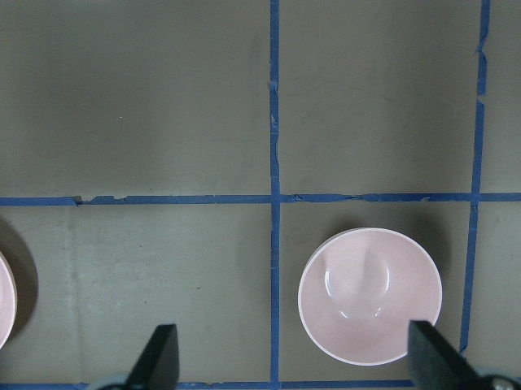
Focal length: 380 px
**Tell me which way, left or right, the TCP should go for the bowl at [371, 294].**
Pretty sure it's right.

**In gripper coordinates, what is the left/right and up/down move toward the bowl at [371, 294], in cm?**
Shift 11.9 centimeters right and 9.0 centimeters down.

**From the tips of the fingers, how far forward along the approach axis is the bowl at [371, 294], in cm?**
28.9 centimeters.

